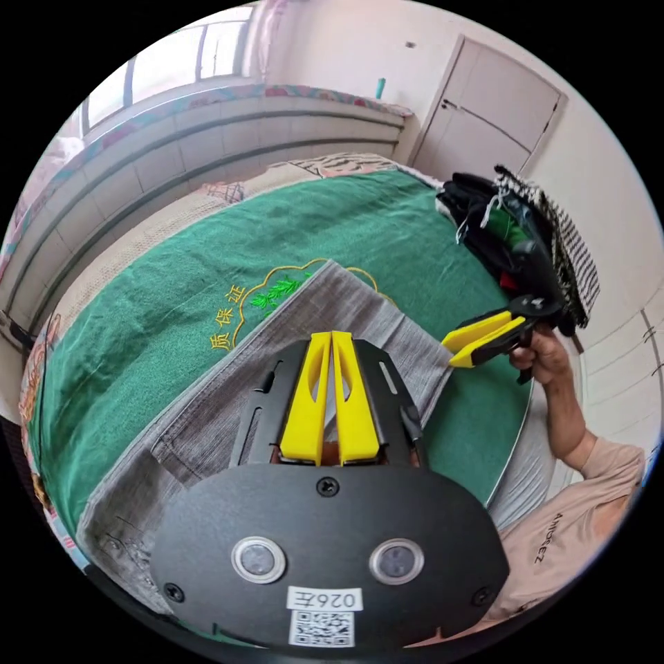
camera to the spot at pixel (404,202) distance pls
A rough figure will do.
564 mm
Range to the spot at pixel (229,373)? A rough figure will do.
228 mm
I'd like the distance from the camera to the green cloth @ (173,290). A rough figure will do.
280 mm
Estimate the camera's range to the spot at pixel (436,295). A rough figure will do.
391 mm
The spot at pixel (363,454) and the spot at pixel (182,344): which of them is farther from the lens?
the spot at pixel (182,344)
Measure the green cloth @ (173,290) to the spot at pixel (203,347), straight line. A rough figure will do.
139 mm
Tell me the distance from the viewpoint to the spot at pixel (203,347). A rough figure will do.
266 mm
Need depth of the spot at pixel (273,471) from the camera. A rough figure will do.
50 mm
